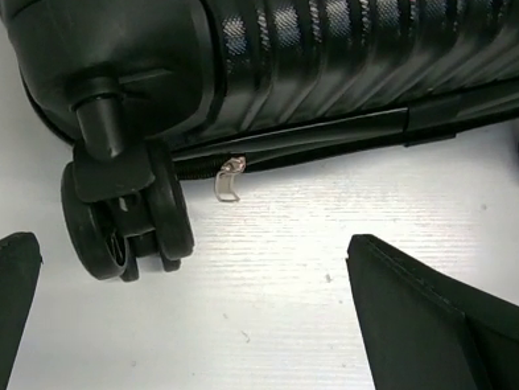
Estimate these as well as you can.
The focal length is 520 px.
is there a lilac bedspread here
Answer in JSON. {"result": false}
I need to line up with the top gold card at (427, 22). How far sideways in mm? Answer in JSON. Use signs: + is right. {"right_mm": null}
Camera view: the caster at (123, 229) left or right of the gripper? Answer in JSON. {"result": "left"}
